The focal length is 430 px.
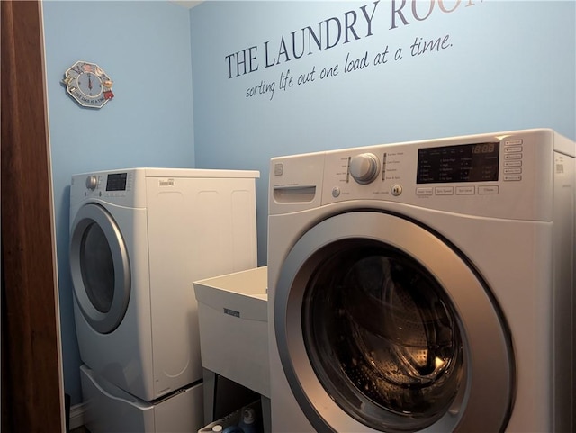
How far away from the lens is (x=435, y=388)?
3.06 feet

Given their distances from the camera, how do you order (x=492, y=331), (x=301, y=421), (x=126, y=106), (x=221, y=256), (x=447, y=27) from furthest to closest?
(x=126, y=106) → (x=221, y=256) → (x=447, y=27) → (x=301, y=421) → (x=492, y=331)

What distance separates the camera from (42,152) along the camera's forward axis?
21.6 inches

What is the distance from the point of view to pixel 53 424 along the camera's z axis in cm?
57

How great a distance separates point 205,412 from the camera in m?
1.59

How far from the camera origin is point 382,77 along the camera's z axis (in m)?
1.62

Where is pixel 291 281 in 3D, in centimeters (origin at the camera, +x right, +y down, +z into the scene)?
(1, 15, 101)

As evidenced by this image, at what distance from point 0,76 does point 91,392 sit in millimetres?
1698

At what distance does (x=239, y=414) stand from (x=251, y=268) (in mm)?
615

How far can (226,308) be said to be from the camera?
141 cm

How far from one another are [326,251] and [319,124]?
987mm

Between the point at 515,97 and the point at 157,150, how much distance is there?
5.64 feet

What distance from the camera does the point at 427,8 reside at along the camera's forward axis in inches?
58.0

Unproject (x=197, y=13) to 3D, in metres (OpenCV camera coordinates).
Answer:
(-0.50, -1.12, 2.37)

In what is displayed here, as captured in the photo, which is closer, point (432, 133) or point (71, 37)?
point (432, 133)

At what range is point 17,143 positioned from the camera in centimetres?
53

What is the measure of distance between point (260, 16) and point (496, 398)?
1.87 m

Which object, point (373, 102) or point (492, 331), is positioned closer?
point (492, 331)

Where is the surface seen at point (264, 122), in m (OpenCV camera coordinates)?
(-0.11, -0.45, 2.07)

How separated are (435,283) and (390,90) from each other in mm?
950

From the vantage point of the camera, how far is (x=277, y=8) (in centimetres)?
195

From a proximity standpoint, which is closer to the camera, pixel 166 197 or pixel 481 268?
pixel 481 268

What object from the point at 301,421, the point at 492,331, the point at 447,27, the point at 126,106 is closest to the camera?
the point at 492,331
